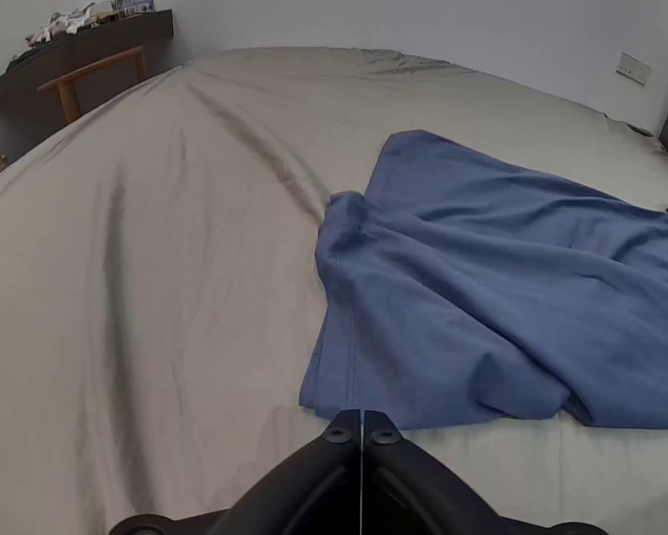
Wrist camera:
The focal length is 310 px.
In this image, the depth of the surface at (626, 421) is roughly 0.126 m.
Between the surface at (458, 30) and the surface at (114, 387), the greater distance from the camera belongs to the surface at (458, 30).
From the lens, the surface at (191, 503) is about 0.119 m away.
Behind the surface at (149, 432), at a greater camera distance, sits the surface at (97, 248), by 0.100 m.
A string stretched from the surface at (626, 421) to the surface at (149, 432) would measure 0.292 m.
The segment joining the surface at (93, 196) and the surface at (458, 30) has a length of 1.238 m.
In the real scene, the surface at (97, 248) and the surface at (191, 503) are separated by 0.234 m, point to point.
The surface at (93, 196) sits 0.307 m from the camera.
